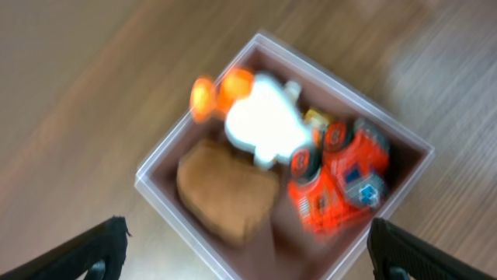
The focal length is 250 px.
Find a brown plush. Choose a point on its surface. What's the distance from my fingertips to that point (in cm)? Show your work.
Where the fingertips would meet: at (246, 230), depth ≈ 9.5 cm
Brown plush: at (228, 190), depth ≈ 24.1 cm
Forward = object depth − fingertip depth = 24.1 − 9.5 = 14.6 cm
Right of the fingertips ≈ -1.9 cm
Down from the fingertips ≈ 1.4 cm
Total distance = √(forward² + right² + down²) = √(14.6² + (-1.9)² + 1.4²) = 14.8 cm
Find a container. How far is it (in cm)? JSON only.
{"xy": [283, 255], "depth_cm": 28.9}
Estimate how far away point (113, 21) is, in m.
0.422
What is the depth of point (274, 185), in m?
0.270
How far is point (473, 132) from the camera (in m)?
0.275
